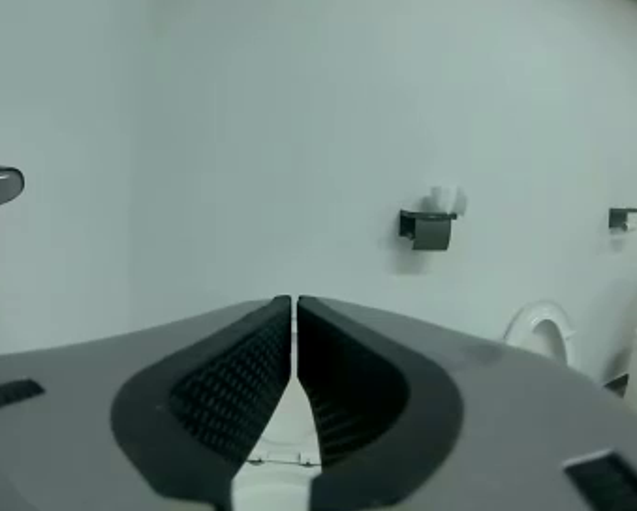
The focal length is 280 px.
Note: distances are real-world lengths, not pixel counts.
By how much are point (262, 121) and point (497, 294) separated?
120.2cm

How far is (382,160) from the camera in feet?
3.29

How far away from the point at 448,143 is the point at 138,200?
127.8 centimetres

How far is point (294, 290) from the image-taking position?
1116 millimetres

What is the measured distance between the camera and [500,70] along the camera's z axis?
0.91 meters

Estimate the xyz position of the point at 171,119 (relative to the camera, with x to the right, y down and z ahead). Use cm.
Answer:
(-59.6, -51.9, 94.4)

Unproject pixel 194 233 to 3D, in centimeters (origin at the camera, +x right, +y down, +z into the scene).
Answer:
(-48.6, -6.8, 105.7)

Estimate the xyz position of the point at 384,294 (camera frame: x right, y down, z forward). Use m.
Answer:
(0.254, 0.154, 1.126)

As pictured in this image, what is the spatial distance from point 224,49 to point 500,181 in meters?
1.27

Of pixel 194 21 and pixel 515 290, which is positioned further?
pixel 515 290

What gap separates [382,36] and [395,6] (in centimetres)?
17.2

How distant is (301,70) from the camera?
0.91 m

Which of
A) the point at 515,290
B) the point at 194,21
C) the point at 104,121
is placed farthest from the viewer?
the point at 515,290

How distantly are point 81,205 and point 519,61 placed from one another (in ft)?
5.97

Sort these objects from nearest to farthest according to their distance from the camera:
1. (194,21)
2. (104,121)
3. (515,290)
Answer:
(104,121)
(194,21)
(515,290)

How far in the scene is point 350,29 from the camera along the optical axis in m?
0.87

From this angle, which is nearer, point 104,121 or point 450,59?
point 104,121

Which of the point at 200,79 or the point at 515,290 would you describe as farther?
the point at 515,290

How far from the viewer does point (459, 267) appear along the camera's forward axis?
1.11m

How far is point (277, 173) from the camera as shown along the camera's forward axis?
39.75 inches

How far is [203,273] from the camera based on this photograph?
43.11 inches

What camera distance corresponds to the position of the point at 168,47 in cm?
86.3

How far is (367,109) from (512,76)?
2.273ft
